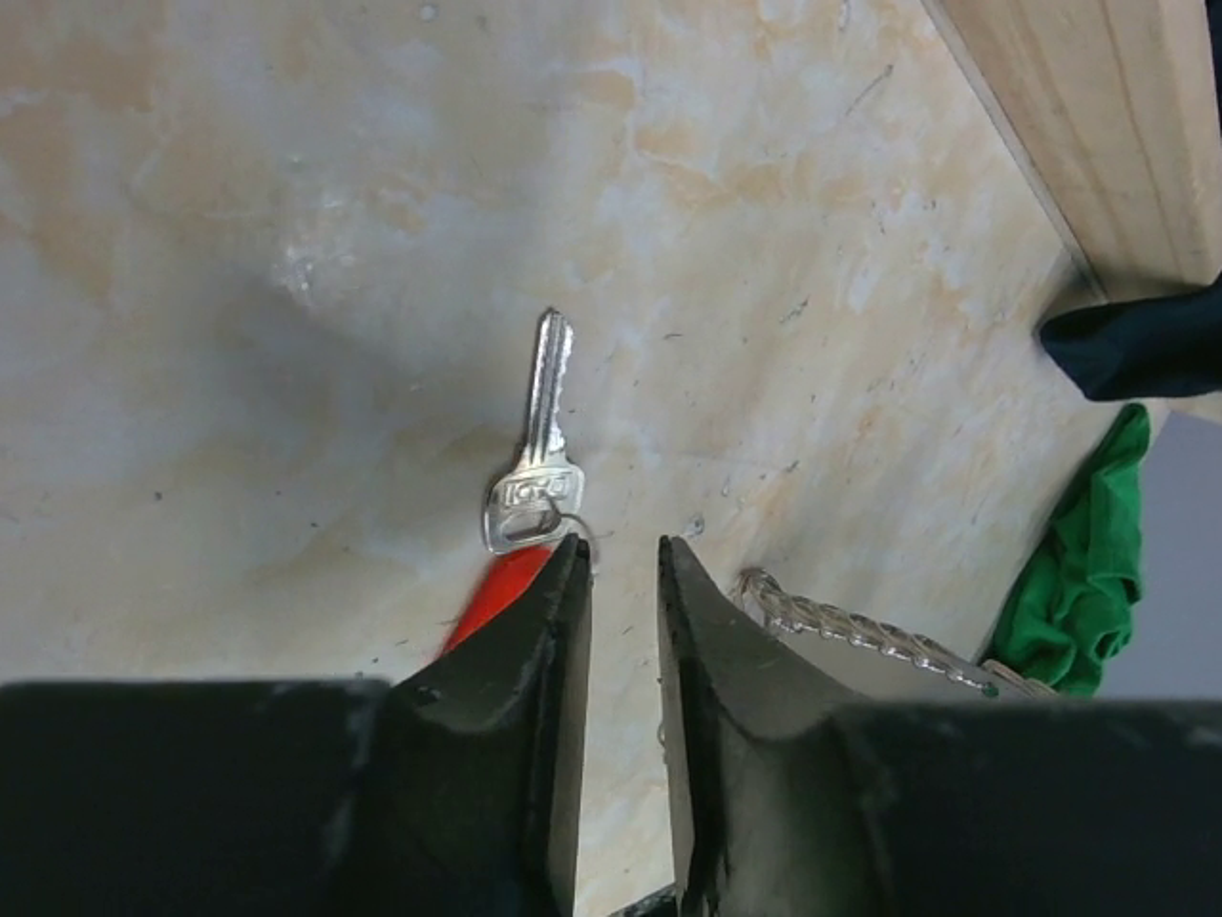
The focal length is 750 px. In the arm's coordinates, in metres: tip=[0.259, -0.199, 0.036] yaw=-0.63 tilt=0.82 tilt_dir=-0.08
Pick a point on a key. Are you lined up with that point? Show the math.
Key: at (527, 505)
Going straight down, the gripper lands at: (548, 506)
Error right in the image ≈ -0.005 m
Error up in the image ≈ 0.002 m
Image right, in the arm's axes = (cos(yaw), sin(yaw)) = (cos(-0.63), sin(-0.63)) = (0.808, -0.589)
Image up, in the arm's axes = (-sin(yaw), cos(yaw)) = (0.589, 0.808)
Move = error right × image right + error up × image up = -0.005 × (0.808, -0.589) + 0.002 × (0.589, 0.808) = (-0.003, 0.005) m
New position = tip + move = (0.259, -0.199) + (-0.003, 0.005) = (0.256, -0.194) m
Distance to move = √((-0.003)² + 0.005²) = 0.006 m
Lined up (within 0.02 m)? 0.006 < 0.02, so yes
